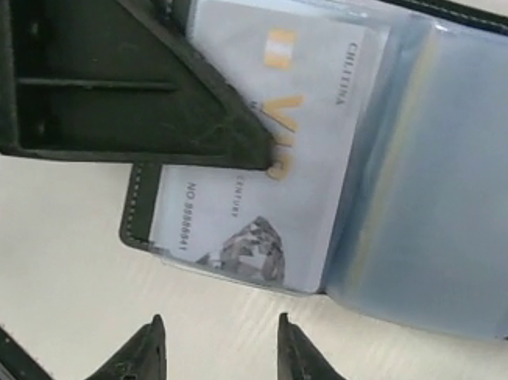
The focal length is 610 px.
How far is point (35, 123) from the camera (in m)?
0.193
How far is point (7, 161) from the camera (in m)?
0.369
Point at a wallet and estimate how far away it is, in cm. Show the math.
Location: (462, 145)
Endpoints: (378, 316), (459, 4)
Size in pixels = sqrt((459 - 378)**2 + (316 - 4)**2) = 322 px
True size ~ 9.9 cm
Distance from the camera = focal length * true size / size in pixels = 610 * 9.9 / 322 = 18.8 cm
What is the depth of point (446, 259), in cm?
19.5
